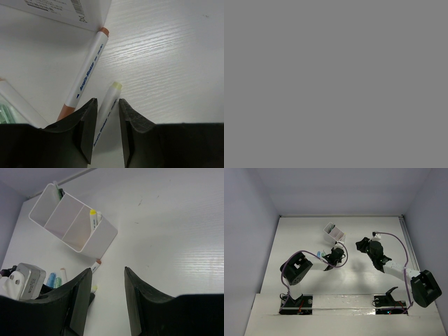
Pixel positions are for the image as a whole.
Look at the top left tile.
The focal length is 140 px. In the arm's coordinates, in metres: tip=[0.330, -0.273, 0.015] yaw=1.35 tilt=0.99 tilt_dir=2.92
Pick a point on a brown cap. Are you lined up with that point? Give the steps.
Brown cap: pixel (66, 111)
Where the gripper would land if lowered vertically: (107, 100)
Offset right in the picture ≈ -0.043 m
Offset up in the picture ≈ -0.011 m
Picture right, in the arm's axes = (cos(yaw), sin(yaw)) = (cos(1.35), sin(1.35)) = (0.219, 0.976)
Picture up, in the arm's axes = (-sin(yaw), cos(yaw)) = (-0.976, 0.219)
Move = offset right × picture right + offset up × picture up = -0.043 × (0.219, 0.976) + (-0.011) × (-0.976, 0.219) = (0.001, -0.044) m
Goal = tip + move = (0.330, -0.273) + (0.001, -0.044) = (0.331, -0.317) m
Length of the move = √(0.001² + (-0.044)²) = 0.044 m
Lined up (within 0.02 m)? 0.044 ≥ 0.02, so no
